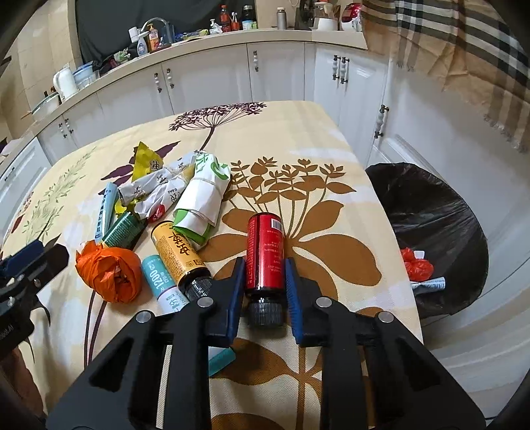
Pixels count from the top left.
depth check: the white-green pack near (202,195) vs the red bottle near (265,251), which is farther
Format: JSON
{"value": "white-green pack"}
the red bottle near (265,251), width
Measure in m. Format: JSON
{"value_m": 0.02}
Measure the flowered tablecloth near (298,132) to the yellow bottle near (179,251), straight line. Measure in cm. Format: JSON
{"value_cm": 20}
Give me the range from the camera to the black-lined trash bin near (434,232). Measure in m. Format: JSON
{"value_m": 0.28}
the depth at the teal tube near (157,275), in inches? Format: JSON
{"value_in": 5}
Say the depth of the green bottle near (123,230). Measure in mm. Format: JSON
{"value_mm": 137}
